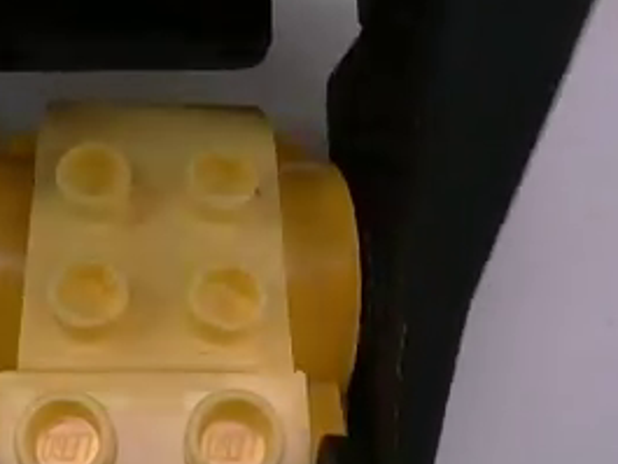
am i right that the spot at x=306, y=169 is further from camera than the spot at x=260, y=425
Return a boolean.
true

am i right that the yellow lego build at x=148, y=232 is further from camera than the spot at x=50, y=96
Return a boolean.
false

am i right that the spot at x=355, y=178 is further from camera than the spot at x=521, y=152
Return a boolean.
true

